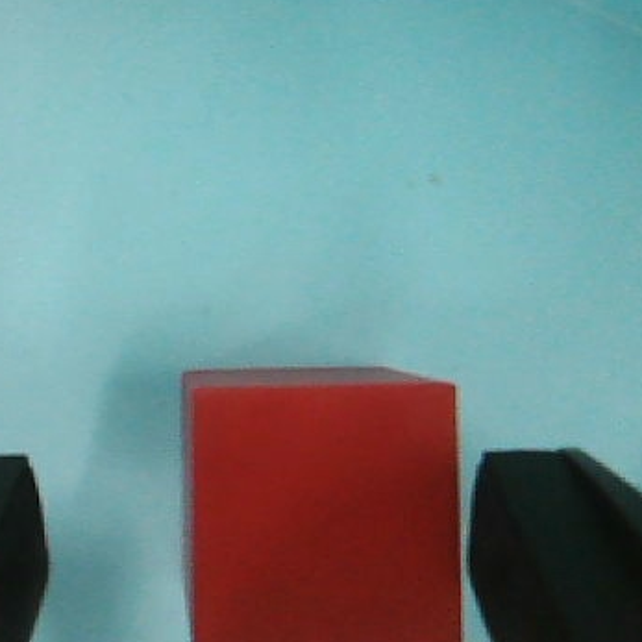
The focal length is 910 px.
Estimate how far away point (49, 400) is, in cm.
15.3
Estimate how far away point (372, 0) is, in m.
0.162
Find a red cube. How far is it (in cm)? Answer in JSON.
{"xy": [324, 554], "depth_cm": 12.1}
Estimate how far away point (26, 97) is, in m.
0.155
